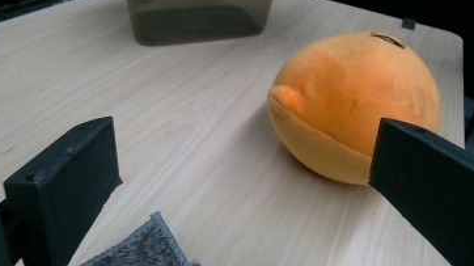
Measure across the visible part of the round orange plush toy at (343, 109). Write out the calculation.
Actual size ≈ 12.3 cm
Edges: (288, 150), (417, 55)
Apparent size = √((417 - 288)² + (150 - 55)²) = 160 px
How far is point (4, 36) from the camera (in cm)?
39.5
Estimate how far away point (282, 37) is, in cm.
43.6
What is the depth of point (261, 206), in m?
0.22
